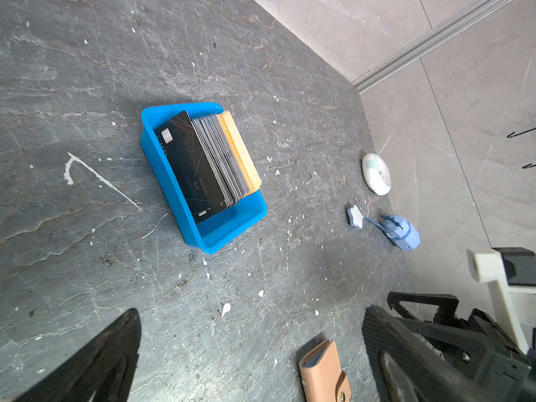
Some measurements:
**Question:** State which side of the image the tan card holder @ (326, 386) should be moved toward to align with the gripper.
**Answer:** left

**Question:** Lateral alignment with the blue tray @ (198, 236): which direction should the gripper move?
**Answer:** left

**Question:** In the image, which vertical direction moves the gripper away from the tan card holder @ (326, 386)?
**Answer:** up

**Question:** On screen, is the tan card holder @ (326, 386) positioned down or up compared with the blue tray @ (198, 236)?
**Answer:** down

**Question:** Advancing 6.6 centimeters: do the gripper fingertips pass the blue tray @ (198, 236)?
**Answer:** No.

